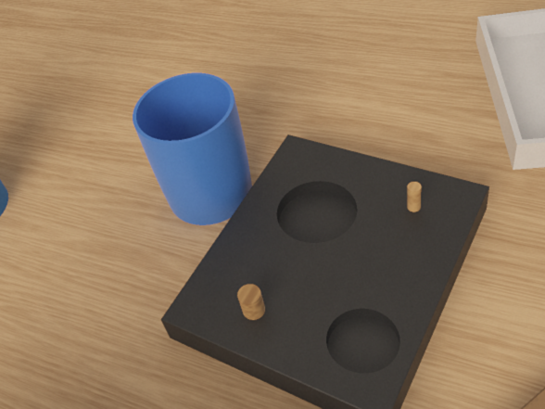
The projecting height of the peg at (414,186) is 0.6in.
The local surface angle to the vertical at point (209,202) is 3 degrees.
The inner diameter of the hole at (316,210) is 1.7in.
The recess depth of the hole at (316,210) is 0.3in.
